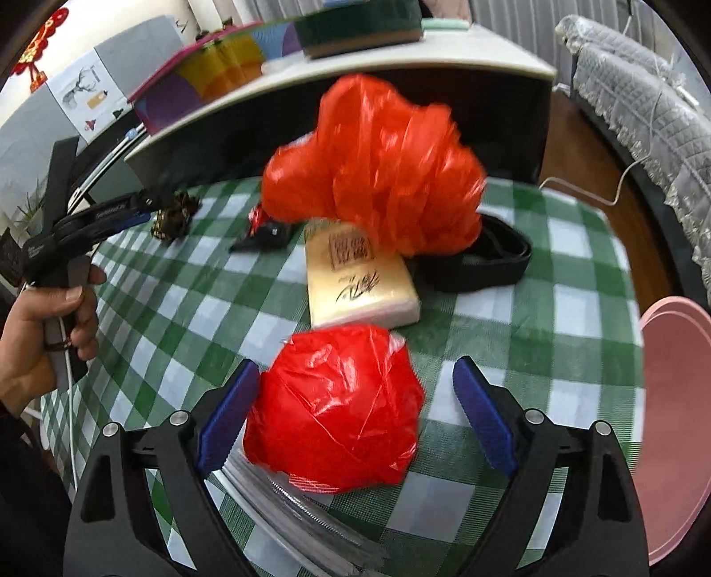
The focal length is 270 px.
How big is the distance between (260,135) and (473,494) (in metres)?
0.309

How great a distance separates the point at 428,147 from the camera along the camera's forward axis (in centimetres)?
7.8

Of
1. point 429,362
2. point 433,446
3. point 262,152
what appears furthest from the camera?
point 262,152

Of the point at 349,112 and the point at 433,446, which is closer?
the point at 349,112

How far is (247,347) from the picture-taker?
15.8cm

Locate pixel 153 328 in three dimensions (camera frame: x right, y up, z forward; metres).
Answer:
(-0.177, -0.032, 0.191)

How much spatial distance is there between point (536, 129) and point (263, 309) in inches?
8.97

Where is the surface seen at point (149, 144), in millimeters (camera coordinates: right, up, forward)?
(-294, 211, 264)

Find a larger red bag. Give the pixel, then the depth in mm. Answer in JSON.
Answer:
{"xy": [378, 164], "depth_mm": 83}

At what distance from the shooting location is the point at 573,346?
109mm

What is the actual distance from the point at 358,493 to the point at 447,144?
14.8 centimetres

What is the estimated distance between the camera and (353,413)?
0.328 ft

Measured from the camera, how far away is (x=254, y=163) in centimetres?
25.4

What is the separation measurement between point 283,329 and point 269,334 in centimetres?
1.0

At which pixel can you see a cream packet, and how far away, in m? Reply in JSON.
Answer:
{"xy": [360, 279], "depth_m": 0.133}

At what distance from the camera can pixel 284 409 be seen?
0.102m

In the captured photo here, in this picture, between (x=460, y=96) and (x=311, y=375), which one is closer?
(x=311, y=375)

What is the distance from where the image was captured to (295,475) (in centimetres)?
9.1

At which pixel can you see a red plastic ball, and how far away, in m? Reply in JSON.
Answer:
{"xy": [336, 426], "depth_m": 0.097}

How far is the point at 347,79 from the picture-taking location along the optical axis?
80 mm
